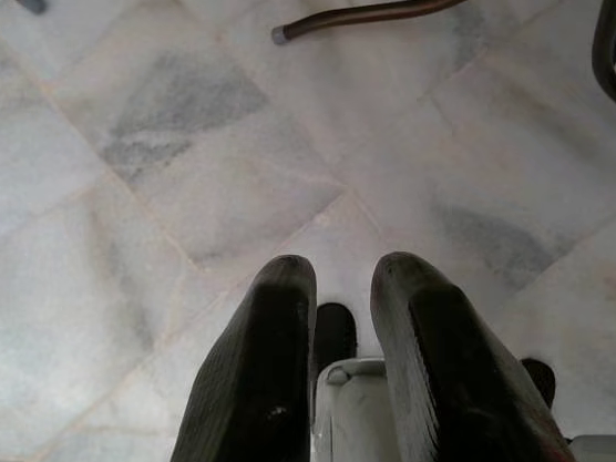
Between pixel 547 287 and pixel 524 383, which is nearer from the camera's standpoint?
pixel 524 383

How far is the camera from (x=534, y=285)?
0.67 m

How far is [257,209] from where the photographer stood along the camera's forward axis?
2.190 ft

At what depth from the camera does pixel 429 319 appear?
0.07m

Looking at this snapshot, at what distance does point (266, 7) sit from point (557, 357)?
2.273ft

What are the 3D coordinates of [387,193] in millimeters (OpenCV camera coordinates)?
(118, -56, 674)

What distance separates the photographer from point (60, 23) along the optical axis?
27.59 inches

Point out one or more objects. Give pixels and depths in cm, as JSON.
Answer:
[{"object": "tiled floor", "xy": [120, 194], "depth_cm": 66.8}]

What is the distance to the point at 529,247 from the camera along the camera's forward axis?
0.67 m

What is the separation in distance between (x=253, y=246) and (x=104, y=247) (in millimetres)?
218

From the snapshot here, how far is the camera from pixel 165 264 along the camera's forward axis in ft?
2.16

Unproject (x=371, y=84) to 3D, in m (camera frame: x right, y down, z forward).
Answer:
(0.098, -0.225, 0.696)

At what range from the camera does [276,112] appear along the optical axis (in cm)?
68.6

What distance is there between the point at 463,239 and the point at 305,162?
10.38 inches

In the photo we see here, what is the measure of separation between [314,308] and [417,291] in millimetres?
20

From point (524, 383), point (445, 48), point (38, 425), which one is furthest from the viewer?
point (445, 48)

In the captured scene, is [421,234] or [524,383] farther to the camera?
[421,234]

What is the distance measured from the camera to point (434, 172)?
680 millimetres
